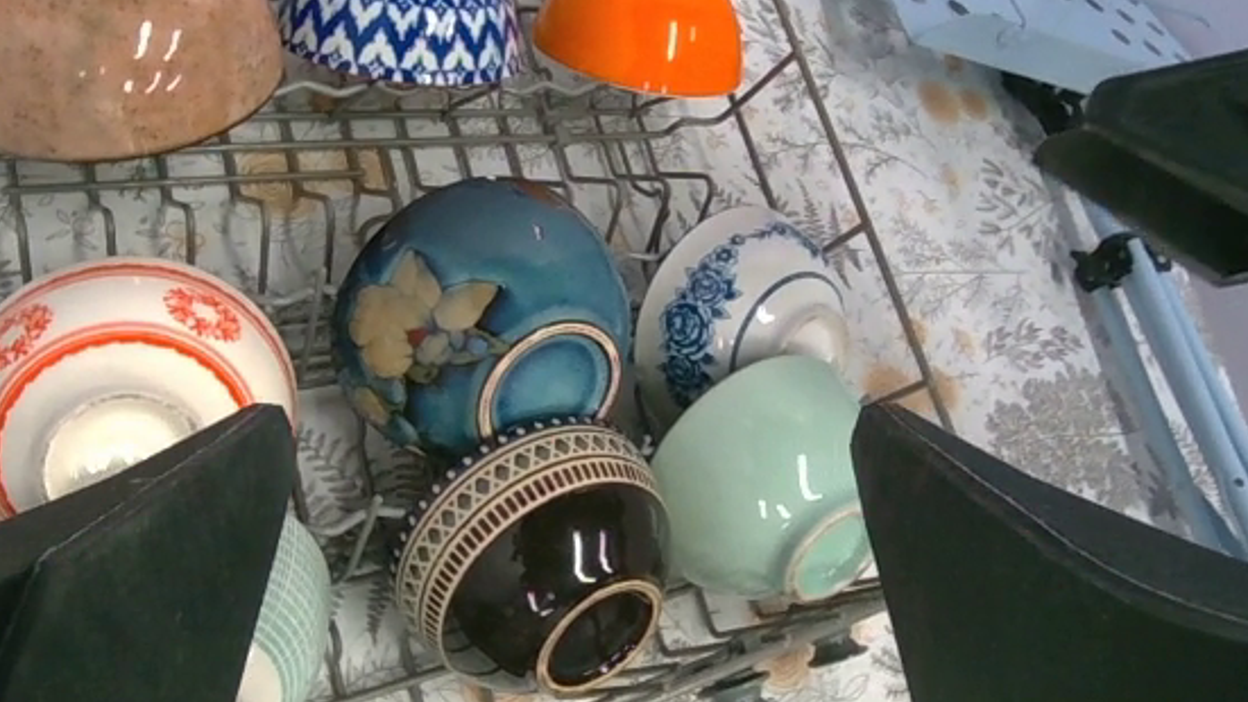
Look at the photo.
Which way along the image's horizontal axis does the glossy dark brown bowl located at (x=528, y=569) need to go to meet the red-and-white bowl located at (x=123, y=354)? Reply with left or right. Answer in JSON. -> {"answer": "left"}
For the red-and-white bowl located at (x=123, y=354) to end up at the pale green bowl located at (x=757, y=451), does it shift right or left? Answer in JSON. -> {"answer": "right"}
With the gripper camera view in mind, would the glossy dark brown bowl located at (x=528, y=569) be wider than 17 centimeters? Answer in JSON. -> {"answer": false}
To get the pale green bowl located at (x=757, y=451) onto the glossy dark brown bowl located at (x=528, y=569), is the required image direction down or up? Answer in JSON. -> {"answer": "down"}
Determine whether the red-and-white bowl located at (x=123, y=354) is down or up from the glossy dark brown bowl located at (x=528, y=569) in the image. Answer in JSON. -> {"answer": "up"}
